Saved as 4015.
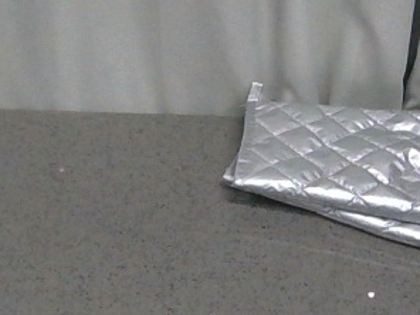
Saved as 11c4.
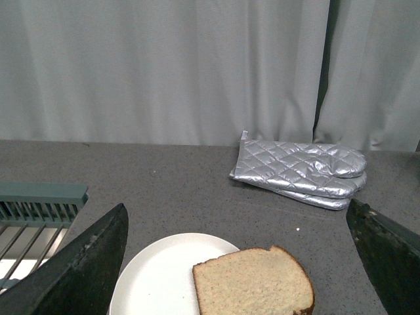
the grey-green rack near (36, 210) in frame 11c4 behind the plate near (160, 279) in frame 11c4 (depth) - 14.9 cm
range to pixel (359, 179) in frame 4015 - 49.6 cm
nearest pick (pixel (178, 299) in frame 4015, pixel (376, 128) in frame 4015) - Pixel (178, 299) in frame 4015
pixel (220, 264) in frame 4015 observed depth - 45.0 cm
